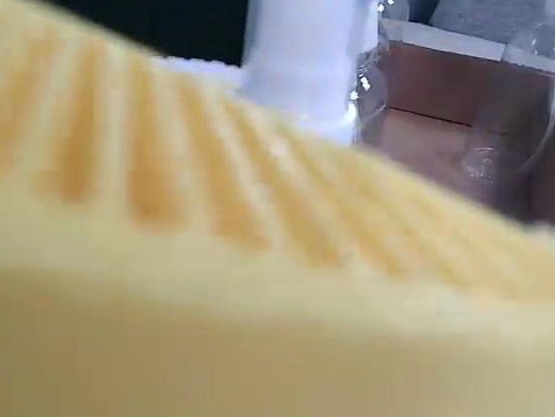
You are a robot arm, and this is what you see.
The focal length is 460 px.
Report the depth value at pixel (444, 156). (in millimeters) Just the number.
326
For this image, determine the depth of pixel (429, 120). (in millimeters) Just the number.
357
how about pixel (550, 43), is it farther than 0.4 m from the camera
no
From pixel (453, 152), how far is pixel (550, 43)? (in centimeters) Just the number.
11.2
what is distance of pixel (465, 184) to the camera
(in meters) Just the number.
0.312
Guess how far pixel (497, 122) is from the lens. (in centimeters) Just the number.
28.8
